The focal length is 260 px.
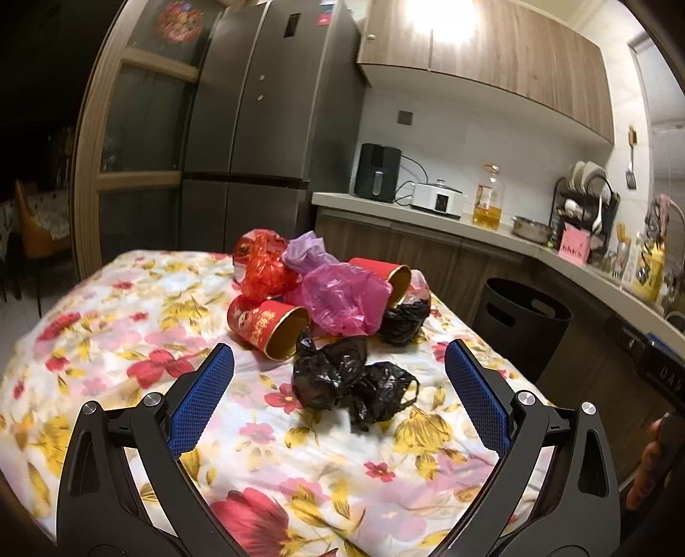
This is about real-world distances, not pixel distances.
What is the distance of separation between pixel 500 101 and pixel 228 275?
1535 mm

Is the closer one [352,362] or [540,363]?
[352,362]

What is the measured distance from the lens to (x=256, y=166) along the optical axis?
0.965 meters

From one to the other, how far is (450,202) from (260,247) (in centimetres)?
105.1

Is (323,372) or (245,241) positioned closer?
(323,372)

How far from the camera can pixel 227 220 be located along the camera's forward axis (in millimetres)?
1073

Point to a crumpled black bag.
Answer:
[351, 386]

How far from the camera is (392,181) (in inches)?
50.81

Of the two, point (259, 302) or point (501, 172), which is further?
point (501, 172)

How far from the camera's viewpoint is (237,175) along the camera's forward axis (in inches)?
39.42

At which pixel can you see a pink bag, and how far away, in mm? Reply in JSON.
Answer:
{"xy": [343, 300], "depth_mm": 305}

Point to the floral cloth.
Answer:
(107, 343)

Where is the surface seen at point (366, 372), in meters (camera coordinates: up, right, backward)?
(-0.094, 0.026, -0.235)

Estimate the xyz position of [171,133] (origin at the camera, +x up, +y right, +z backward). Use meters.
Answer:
(0.741, -0.896, -1.025)

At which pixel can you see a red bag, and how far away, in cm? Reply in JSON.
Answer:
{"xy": [266, 270], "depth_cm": 30.6}

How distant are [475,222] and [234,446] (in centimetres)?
138.6

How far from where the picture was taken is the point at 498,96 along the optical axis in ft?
3.073

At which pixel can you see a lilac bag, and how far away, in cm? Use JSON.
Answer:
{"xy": [308, 251], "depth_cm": 30.8}

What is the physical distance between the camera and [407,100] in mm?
1308

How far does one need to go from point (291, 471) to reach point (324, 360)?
0.104 metres

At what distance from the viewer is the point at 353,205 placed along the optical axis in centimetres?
102.2

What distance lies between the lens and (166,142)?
1.021m
